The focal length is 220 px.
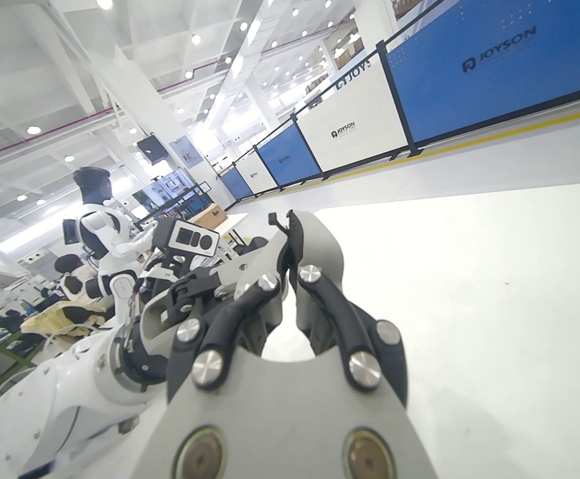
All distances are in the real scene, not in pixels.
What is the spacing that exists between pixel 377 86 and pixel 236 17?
4.88 meters

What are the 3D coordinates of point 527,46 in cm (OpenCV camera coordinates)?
(159.9, -125.5, 138.0)

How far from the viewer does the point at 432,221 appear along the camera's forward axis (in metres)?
0.42

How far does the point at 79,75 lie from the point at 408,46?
21.042 ft

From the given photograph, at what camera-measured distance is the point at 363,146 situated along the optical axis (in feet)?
8.24

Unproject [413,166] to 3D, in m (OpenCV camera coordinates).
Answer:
(1.182, -0.620, 2.021)

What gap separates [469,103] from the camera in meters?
1.74

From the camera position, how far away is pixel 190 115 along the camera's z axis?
561.6 centimetres

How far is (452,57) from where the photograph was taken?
1.62 metres

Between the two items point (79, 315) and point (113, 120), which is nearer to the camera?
point (79, 315)

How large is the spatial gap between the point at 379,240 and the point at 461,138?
2222mm

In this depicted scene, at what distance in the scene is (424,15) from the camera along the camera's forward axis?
162.9 centimetres

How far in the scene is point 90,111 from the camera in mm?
4830

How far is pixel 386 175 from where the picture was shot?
2.16 m

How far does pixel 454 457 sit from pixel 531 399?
0.09 meters

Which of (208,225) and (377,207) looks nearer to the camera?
(377,207)

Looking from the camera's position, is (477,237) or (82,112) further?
(82,112)

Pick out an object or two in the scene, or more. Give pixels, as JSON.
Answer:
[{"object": "thin black zip tie", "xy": [274, 219]}]
